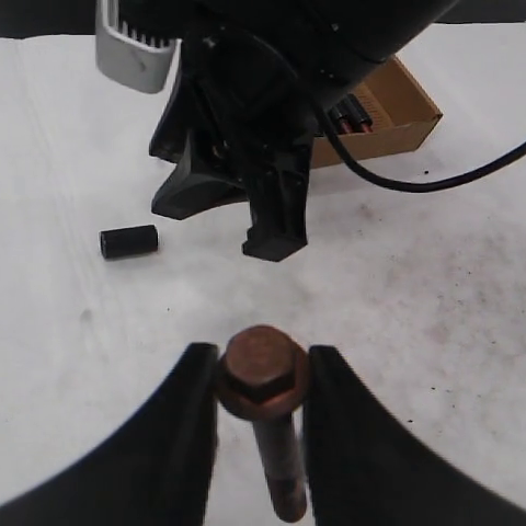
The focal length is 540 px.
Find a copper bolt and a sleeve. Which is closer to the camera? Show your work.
Copper bolt: at (275, 449), depth ≈ 12.5 cm
Sleeve: at (129, 241), depth ≈ 33.9 cm
Comparison: 12.5 < 33.9
Closer to the camera: copper bolt
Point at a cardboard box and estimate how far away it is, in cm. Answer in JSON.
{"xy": [401, 111], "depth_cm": 49.1}
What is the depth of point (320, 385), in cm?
9.7
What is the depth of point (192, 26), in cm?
20.6
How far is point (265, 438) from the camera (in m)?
0.123
